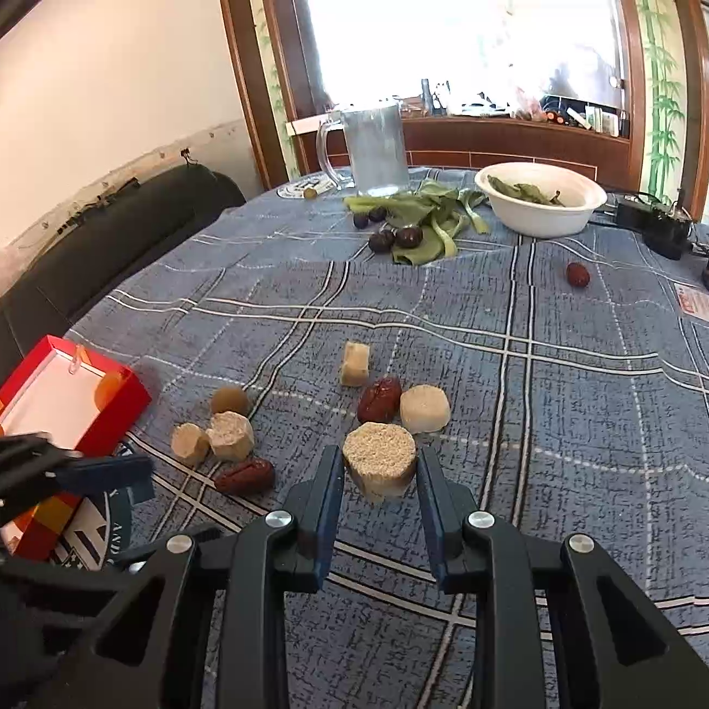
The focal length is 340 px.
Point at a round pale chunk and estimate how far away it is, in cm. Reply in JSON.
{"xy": [381, 464], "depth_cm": 11.3}
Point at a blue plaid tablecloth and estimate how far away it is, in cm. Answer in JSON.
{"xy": [602, 437], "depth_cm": 14.7}
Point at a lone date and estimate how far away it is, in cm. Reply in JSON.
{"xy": [577, 273], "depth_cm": 23.6}
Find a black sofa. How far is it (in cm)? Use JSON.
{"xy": [111, 229], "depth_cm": 77.3}
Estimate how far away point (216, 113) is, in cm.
110.1
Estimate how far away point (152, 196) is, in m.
0.877
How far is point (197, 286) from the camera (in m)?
0.332
